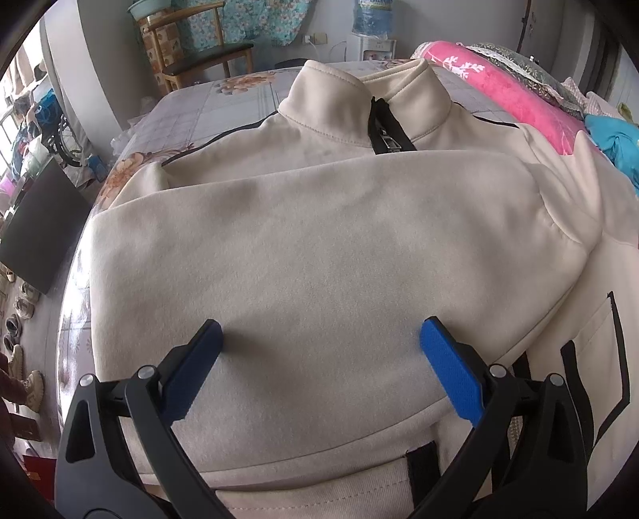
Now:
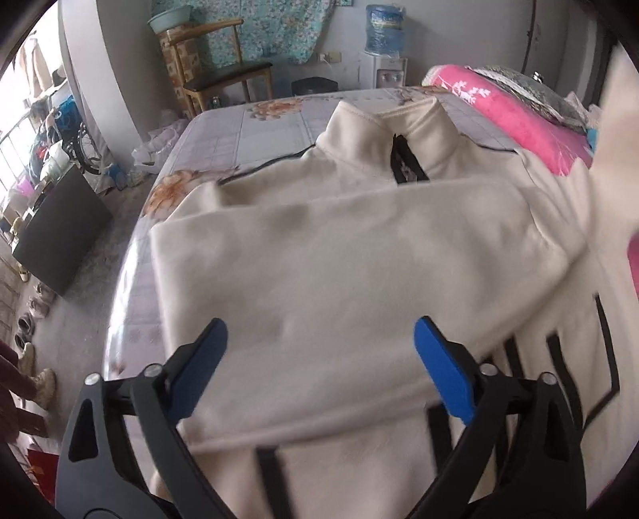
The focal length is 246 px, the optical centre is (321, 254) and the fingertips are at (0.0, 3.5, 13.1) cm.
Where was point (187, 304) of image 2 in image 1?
[113, 307]
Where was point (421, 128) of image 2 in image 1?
[406, 90]
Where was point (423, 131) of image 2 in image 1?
[409, 94]
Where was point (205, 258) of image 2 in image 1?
[136, 252]
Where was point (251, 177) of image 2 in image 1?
[198, 152]
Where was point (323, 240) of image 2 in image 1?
[277, 224]
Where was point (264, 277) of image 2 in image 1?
[202, 272]
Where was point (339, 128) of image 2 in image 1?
[304, 90]
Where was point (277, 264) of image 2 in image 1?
[219, 256]
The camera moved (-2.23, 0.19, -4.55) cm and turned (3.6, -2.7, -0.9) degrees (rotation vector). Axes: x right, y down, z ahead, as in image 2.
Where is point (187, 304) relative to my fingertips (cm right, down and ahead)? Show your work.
In image 1: (113, 307)
Lens distortion: too large to triangulate
Depth: about 14.9 cm
Right of the camera: about -9.3 cm
Down from the camera: about 3.4 cm
From the fingertips = (right, down, depth) - fingertips = (-9.3, 3.4, 14.9) - (0.0, 3.5, 13.1) = (-9.3, -0.1, 1.8) cm
Is that point where the fingertips would close? no
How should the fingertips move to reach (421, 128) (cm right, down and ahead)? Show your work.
In image 1: (406, 90)
Lens distortion: too large to triangulate
Depth: about 23.6 cm
Right of the camera: about 11.4 cm
Down from the camera: about -14.4 cm
From the fingertips = (right, down, depth) - fingertips = (11.4, -14.4, 23.6) - (0.0, 3.5, 13.1) = (11.4, -17.9, 10.5) cm
Is that point where the fingertips would close? no
